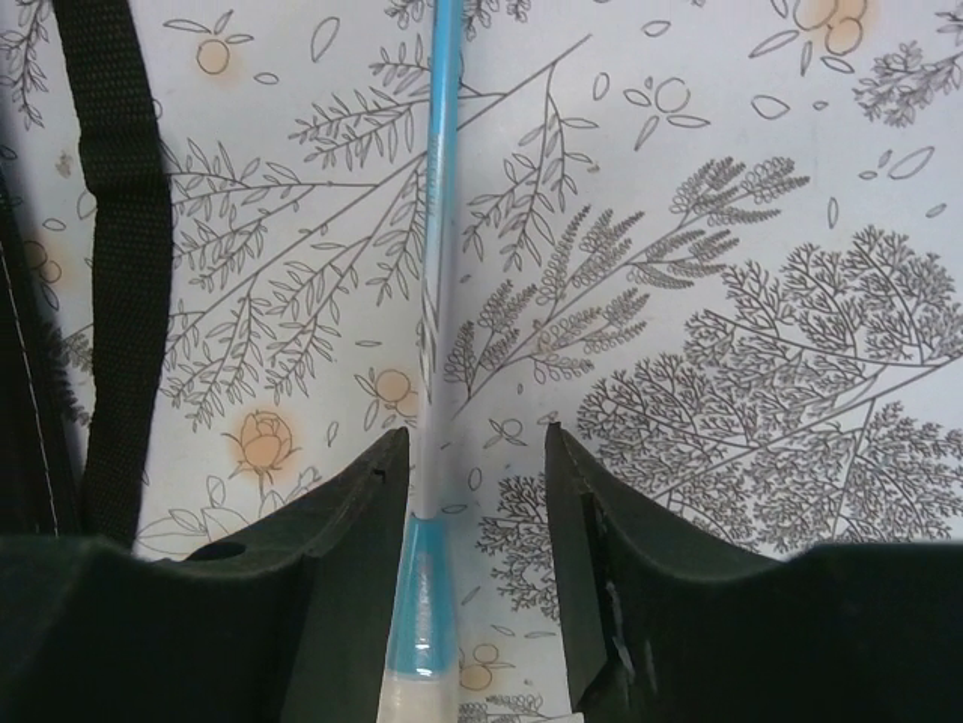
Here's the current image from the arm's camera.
Input: If the camera panned left, would the fabric @ (x=710, y=262)'s distance from the centre of the view grow?
Output: Yes.
Input: If a crop mistakenly cut the part of the fabric @ (x=710, y=262) out of the photo, which half was kept, right or left?
Output: Left.
